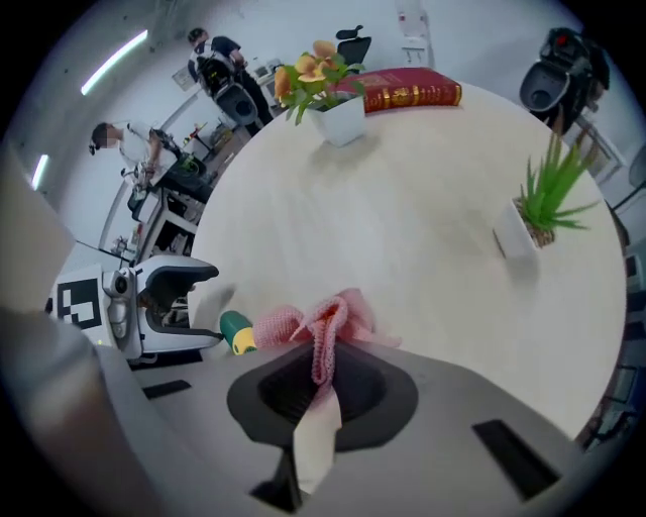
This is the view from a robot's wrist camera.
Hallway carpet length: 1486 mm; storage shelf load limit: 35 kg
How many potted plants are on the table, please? There are two potted plants on the table.
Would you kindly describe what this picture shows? A wide-angle view from a gripper shows a pale round table with potted plants, a thick red book and a pink cloth, with people and equipment in the room behind.
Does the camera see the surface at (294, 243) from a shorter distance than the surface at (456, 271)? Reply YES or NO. NO
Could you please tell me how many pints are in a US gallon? 8 pints
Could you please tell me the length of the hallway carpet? 1486 mm
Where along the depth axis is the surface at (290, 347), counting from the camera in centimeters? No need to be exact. 9 centimeters
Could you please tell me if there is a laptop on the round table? No, there is no laptop on the round table.
